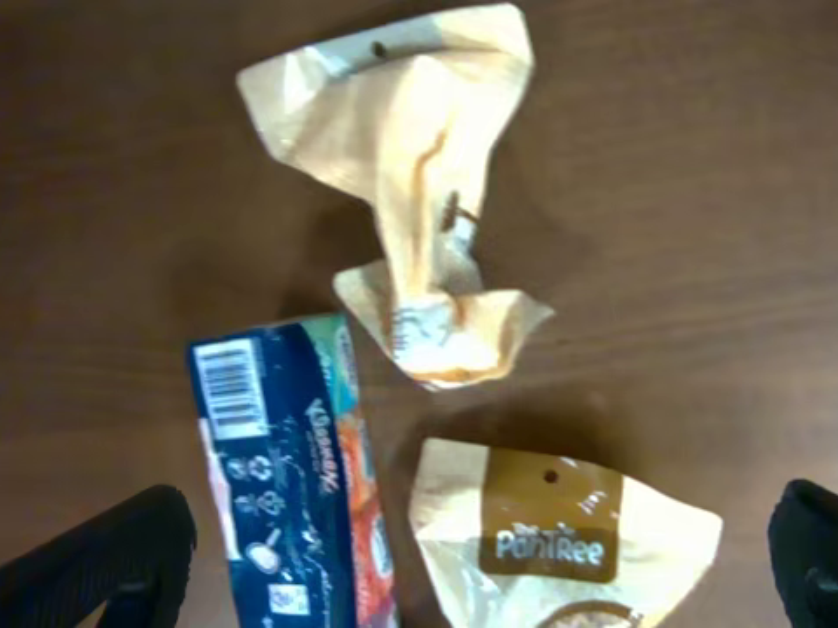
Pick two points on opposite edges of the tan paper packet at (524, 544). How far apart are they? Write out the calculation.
Physical size ≈ 14.5 cm
Edge pixels: (412, 528), (704, 570)
Apparent size = √((704 − 412)² + (570 − 528)²) = 295 px
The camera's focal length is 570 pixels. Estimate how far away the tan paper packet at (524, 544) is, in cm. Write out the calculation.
Depth = focal length × physical size / apparent size = 570 × 14.5 / 295 = 28.0 cm
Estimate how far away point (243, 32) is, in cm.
33.1
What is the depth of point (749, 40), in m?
0.277
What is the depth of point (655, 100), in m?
0.288
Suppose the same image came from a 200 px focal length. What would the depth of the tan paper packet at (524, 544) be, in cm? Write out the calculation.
Depth = focal length × physical size / apparent size = 200 × 14.5 / 295 = 9.8 cm
